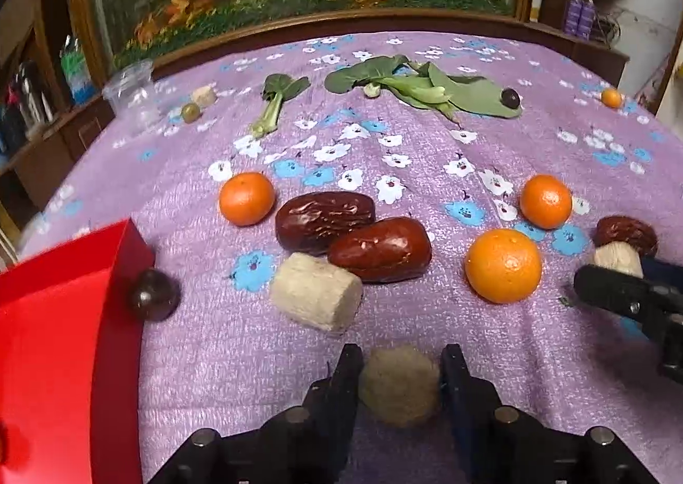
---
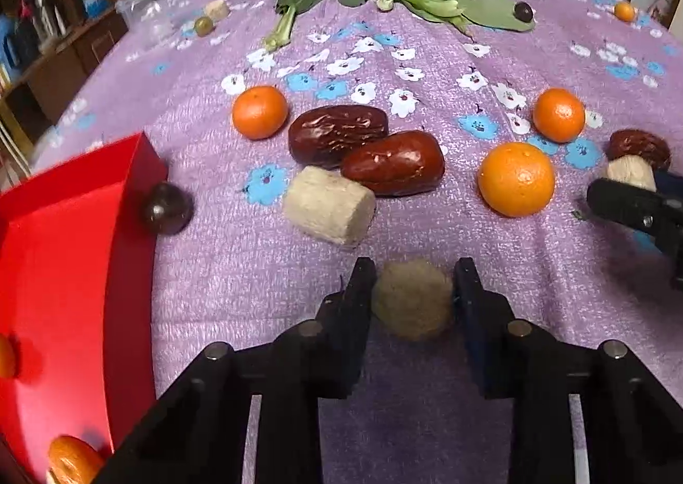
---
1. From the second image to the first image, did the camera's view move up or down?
up
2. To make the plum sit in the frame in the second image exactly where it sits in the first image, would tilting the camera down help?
no
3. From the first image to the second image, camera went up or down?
down
